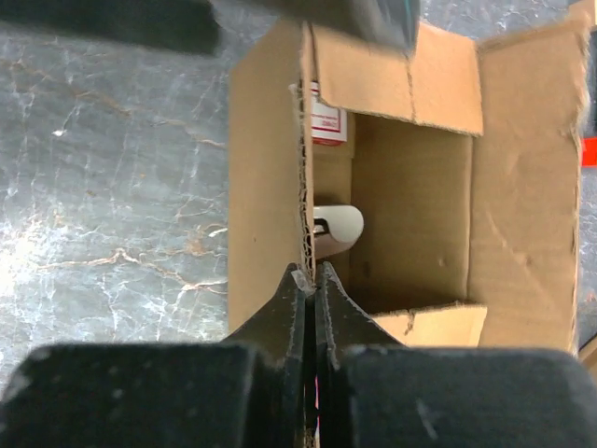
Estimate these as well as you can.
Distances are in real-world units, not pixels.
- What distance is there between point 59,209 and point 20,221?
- 2.2 cm
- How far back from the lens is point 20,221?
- 24.5 cm
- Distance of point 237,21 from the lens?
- 27.2 cm
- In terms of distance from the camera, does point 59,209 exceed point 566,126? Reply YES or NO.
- YES
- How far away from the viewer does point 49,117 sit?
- 24.6 cm
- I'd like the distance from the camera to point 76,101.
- 24.9 cm
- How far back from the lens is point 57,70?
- 24.5 cm
